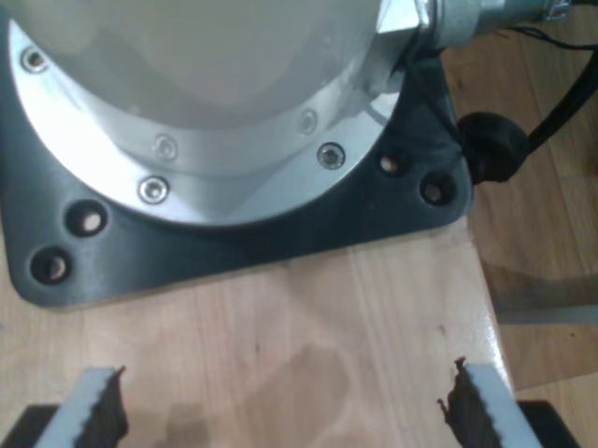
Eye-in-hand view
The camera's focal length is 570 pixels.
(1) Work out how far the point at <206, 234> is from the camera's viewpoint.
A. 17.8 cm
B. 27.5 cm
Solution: A
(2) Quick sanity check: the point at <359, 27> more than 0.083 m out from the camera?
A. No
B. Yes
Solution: B
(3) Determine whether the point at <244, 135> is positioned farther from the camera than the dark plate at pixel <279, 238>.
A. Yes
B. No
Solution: B
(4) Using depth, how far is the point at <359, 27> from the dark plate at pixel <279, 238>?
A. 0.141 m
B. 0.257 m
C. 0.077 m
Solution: C
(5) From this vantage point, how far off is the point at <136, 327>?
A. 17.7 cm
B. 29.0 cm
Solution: A
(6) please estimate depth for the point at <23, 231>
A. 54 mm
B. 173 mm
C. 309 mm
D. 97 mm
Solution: B
